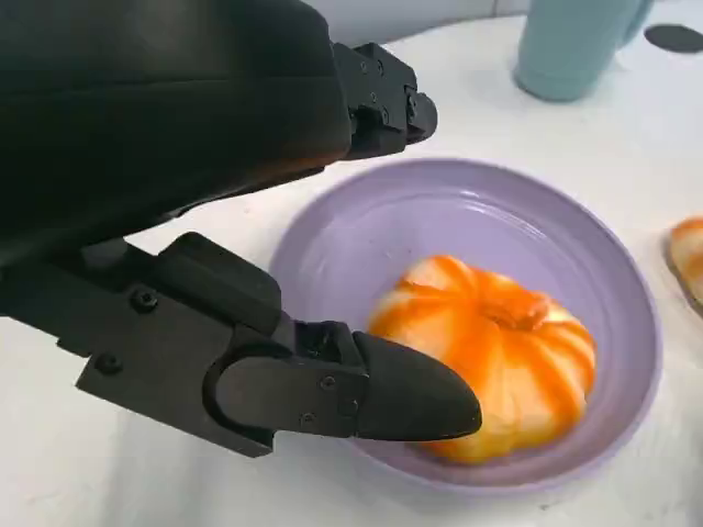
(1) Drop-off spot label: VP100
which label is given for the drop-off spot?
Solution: The drop-off spot is labelled VP100.
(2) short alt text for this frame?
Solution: Black gripper over orange-striped bun on purple plate
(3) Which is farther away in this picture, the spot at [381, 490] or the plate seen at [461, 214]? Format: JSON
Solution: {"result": "plate seen at [461, 214]"}
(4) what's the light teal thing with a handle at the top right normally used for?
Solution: It's normally used for holding drinks.
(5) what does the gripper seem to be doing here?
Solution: It seems to be picking up or placing a bun-like item on a purple plate.
